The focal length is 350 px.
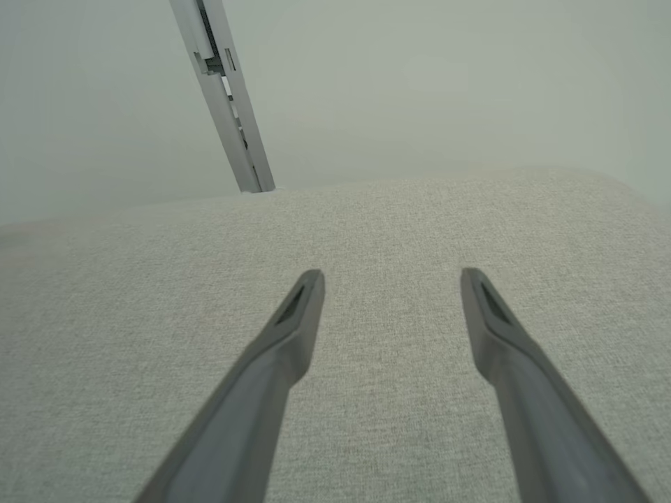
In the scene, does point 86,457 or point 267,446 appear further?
point 86,457

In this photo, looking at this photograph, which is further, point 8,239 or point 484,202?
point 8,239

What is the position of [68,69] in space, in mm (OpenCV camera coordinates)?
(-468, -320, 642)

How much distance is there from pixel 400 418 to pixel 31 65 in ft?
2.763

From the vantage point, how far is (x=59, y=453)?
194mm

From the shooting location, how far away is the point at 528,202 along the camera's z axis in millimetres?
322

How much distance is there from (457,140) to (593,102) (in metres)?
0.267

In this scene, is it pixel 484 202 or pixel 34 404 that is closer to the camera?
pixel 34 404

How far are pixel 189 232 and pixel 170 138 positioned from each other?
0.434 m

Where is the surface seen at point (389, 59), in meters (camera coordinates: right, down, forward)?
(0.095, -0.334, 0.586)

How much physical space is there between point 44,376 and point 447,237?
0.996ft

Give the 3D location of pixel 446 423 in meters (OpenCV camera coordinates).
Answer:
(0.056, 0.088, 0.169)

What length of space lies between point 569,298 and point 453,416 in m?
0.121

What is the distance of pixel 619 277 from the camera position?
0.739 feet

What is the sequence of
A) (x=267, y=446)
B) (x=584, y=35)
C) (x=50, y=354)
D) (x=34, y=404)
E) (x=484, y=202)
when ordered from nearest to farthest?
(x=267, y=446) < (x=34, y=404) < (x=50, y=354) < (x=484, y=202) < (x=584, y=35)

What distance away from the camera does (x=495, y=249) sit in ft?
0.876

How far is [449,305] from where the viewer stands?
22.8 centimetres

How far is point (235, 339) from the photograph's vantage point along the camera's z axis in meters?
0.234

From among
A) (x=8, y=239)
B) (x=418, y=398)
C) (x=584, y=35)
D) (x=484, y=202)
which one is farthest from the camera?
(x=584, y=35)

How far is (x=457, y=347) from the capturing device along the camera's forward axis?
201 mm

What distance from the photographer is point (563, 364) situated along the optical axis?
0.595 ft

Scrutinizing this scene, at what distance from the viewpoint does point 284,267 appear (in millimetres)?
287

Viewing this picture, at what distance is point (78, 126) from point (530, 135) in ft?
2.873
